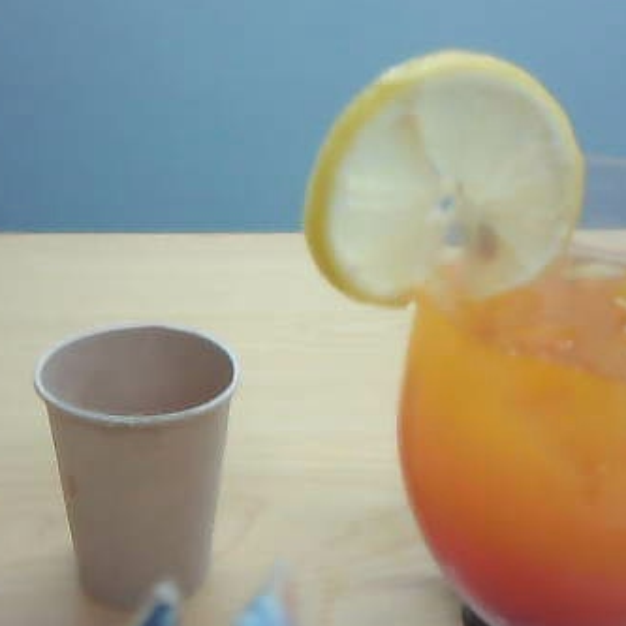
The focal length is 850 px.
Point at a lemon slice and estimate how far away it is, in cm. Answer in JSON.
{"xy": [452, 162], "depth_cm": 17.1}
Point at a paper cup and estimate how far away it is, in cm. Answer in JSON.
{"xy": [138, 397], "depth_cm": 35.5}
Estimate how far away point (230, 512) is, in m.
0.388
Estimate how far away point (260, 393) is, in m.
0.484
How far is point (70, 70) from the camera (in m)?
1.577
